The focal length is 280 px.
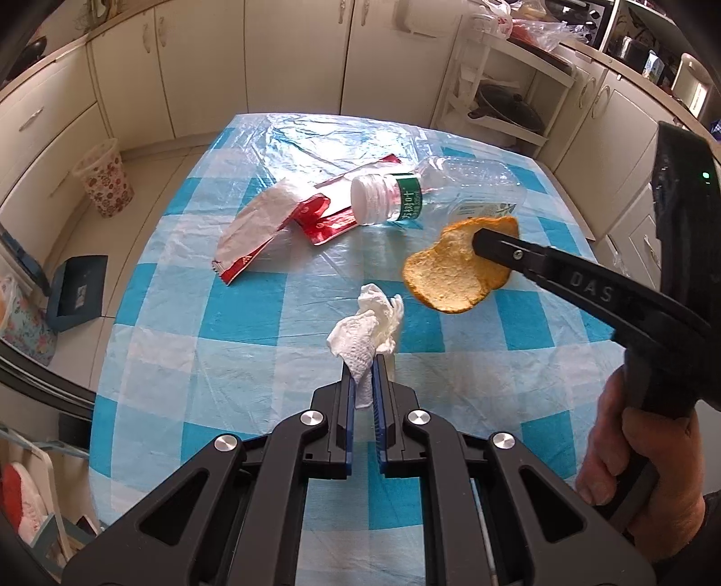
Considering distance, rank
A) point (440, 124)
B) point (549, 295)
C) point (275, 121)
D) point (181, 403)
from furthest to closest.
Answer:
point (440, 124) → point (275, 121) → point (549, 295) → point (181, 403)

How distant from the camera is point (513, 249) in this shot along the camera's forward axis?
13.1 centimetres

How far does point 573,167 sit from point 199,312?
1037 millimetres

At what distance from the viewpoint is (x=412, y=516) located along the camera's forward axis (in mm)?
118

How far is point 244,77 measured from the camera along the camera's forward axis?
727mm

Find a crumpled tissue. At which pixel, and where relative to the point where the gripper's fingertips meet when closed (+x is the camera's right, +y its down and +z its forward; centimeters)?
(367,333), offset (0.4, -1.7, -1.1)

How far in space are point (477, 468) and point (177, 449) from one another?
158 millimetres

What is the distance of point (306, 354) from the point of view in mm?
166

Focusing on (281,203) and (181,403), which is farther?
(281,203)

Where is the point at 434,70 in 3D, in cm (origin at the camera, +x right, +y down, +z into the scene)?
(27.4, -80.6, 73.8)

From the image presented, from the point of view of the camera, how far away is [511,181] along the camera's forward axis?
214mm

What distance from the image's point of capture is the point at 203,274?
0.607ft

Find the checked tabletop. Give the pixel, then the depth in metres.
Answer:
(235, 315), 0.173 metres

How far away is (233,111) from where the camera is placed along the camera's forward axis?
2.781 ft

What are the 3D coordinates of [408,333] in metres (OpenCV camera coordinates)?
(0.034, 0.027, 0.184)

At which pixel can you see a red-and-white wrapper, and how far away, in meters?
[271,225], 0.195 meters

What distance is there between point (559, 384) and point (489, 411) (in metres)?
0.076

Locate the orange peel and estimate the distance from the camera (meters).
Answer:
(455,270), 0.164 meters

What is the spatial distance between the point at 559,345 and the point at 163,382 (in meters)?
0.302

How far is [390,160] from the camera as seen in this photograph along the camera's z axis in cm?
28.6

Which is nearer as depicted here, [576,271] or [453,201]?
[576,271]
